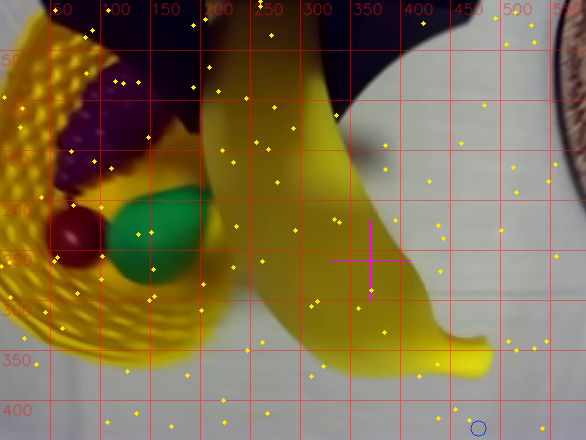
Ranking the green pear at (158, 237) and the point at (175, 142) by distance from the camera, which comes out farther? The point at (175, 142).
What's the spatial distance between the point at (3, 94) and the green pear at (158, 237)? roughly 13.3 centimeters
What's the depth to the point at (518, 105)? The point at (518, 105) sits about 32.7 centimeters away.
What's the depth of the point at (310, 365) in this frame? 34.1 centimeters or so.
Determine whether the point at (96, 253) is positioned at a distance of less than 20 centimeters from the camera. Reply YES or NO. NO
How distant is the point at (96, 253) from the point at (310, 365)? Best guess: 18.2 centimeters.
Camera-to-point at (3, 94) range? About 22.0 centimeters.
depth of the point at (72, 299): It's roughly 28.2 centimeters from the lens.
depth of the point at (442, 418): I'd say 34.9 centimeters.
